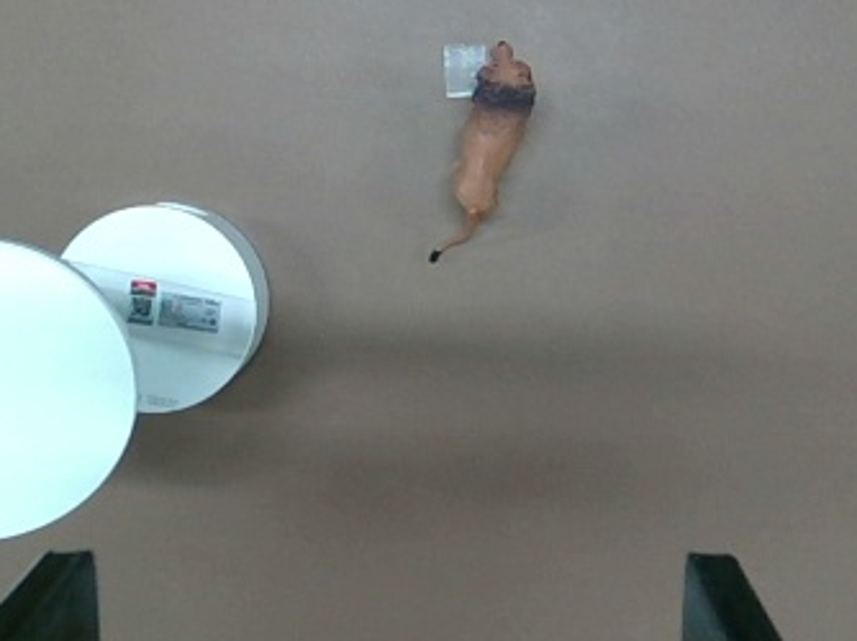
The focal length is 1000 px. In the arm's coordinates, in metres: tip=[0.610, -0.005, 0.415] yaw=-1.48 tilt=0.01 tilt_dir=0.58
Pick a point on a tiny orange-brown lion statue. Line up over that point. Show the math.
Tiny orange-brown lion statue: pixel (504, 98)
Where the gripper would land: (444, 251)
Gap right in the picture: about 0.034 m
Gap up in the picture: about 0.087 m
Picture right, in the arm's axes = (cos(yaw), sin(yaw)) = (cos(-1.48), sin(-1.48)) = (0.091, -0.996)
Picture up, in the arm's axes = (-sin(yaw), cos(yaw)) = (0.996, 0.091)
Move = gap right * picture right + gap up * picture up = 0.034 * (0.091, -0.996) + 0.087 * (0.996, 0.091) = (0.090, -0.026) m
Target = tip + move = (0.610, -0.005) + (0.090, -0.026) = (0.700, -0.031) m
Length of the move = sqrt(0.090^2 + (-0.026)^2) = 0.094 m
Lined up before moving (within 0.02 m)? 0.094 >= 0.02, so no
